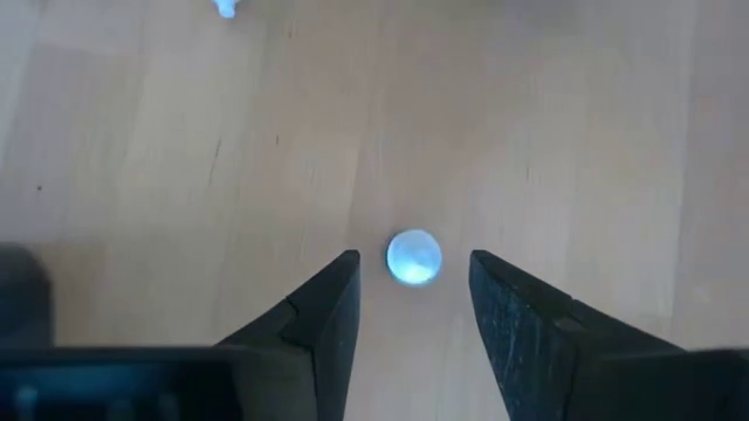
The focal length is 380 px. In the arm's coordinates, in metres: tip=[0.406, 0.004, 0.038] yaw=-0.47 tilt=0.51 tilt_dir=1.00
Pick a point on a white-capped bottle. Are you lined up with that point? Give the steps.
White-capped bottle: pixel (412, 256)
Spot straight below the gripper: (394, 272)
Gap right in the image ≈ 0.007 m
Gap up in the image ≈ 0.007 m
Image right, in the arm's axes = (cos(yaw), sin(yaw)) = (cos(-0.47), sin(-0.47)) = (0.892, -0.453)
Image up, in the arm's axes = (-sin(yaw), cos(yaw)) = (0.453, 0.892)
Move = gap right × image right + gap up × image up = 0.007 × (0.892, -0.453) + 0.007 × (0.453, 0.892) = (0.009, 0.003) m
Goal = tip + move = (0.406, 0.004) + (0.009, 0.003) = (0.415, 0.007) m
Length of the move = √(0.009² + 0.003²) = 0.009 m
Lined up (within 0.02 m)? 0.009 < 0.02, so yes
